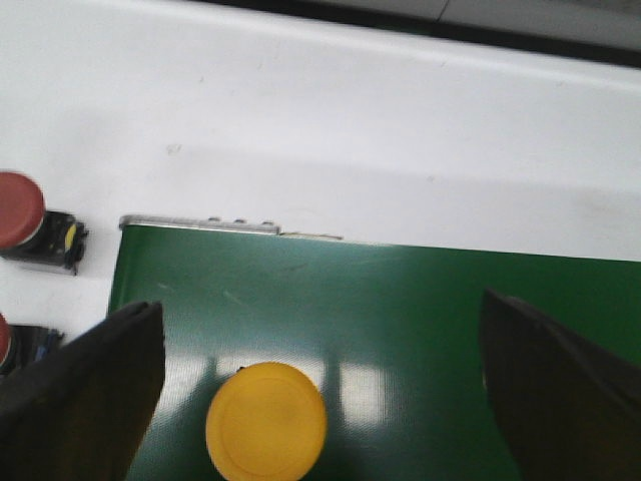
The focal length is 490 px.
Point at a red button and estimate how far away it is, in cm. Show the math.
Position in the image: (21, 194)
Opposite edges: (22, 174), (22, 242)
Span in pixels = 242 − 174 = 68 px
True span ≈ 3.2 cm
Distance = focal length × true span ÷ span in pixels = 490 × 3.2 ÷ 68 = 23.1 cm
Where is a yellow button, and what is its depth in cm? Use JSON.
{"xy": [265, 428], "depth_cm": 15.3}
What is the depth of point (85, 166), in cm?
31.4
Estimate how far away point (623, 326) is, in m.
0.258
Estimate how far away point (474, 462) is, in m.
0.227
